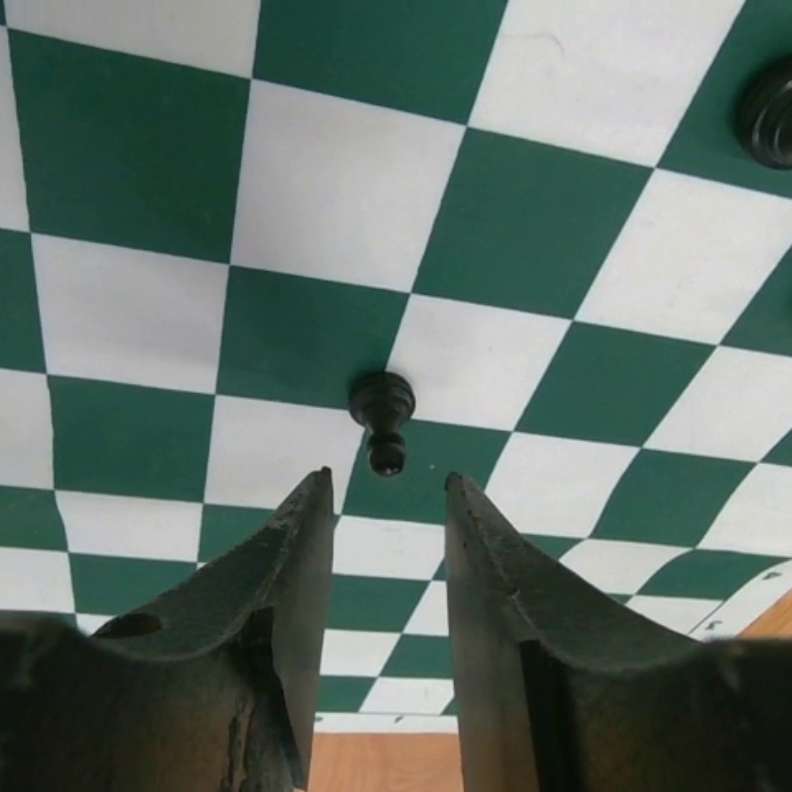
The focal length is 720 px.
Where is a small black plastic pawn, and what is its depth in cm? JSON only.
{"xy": [380, 395], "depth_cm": 16.3}
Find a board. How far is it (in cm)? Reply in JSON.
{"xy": [45, 306], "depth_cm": 14.5}
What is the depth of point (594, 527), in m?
0.216
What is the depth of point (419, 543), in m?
0.216
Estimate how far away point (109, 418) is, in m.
0.169
